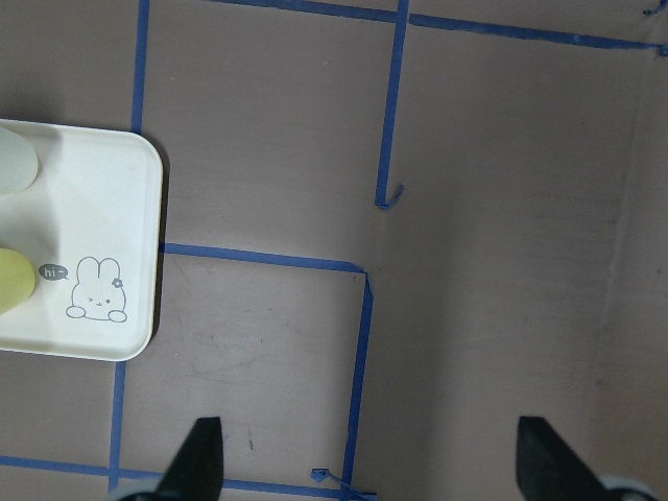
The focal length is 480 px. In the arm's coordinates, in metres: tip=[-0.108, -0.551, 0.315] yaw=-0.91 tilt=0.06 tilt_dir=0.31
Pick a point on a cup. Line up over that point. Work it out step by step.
Cup: at (17, 271)
Spot straight below the gripper: (345, 290)
Error right in the picture ≈ -0.301 m
Error up in the picture ≈ 0.030 m
Picture right, in the arm's axes = (cos(yaw), sin(yaw)) = (cos(-0.91), sin(-0.91)) = (0.614, -0.790)
Picture up, in the arm's axes = (-sin(yaw), cos(yaw)) = (0.790, 0.614)
Move = error right × picture right + error up × picture up = -0.301 × (0.614, -0.790) + 0.030 × (0.790, 0.614) = (-0.161, 0.256) m
Target = tip + move = (-0.108, -0.551) + (-0.161, 0.256) = (-0.269, -0.295) m
Distance to move = √((-0.161)² + 0.256²) = 0.302 m
Lined up before the move (within 0.02 m)? 0.302 ≥ 0.02, so no
